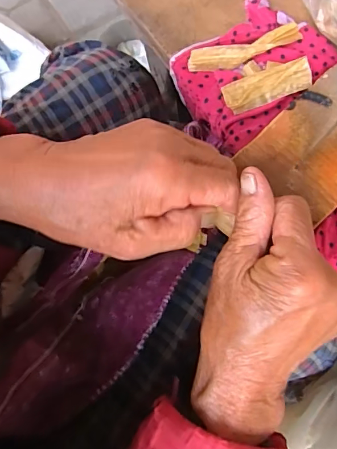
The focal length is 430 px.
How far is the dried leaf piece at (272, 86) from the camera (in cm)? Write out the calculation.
Edge pixels: (224, 103), (311, 69)
True size ≈ 7.2 cm
Size in the image = √((311 - 224)² + (103 - 69)²) = 93 px
Distance = focal length · true size / size in the image = 430 · 7.2 / 93 = 33.3 cm
